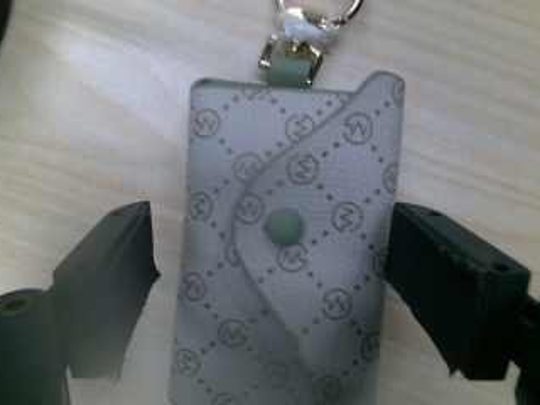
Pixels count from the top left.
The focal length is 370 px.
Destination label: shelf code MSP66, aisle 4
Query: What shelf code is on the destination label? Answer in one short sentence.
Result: The shelf code is MSP66.
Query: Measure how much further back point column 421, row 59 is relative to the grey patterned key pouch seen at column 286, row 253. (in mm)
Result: 25
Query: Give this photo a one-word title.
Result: Pouch
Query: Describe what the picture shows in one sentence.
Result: A grey patterned pouch with a flap, a green snap and a metal ring lies on a pale wood-grain surface between two black gripper fingers.
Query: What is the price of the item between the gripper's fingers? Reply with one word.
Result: Unknown
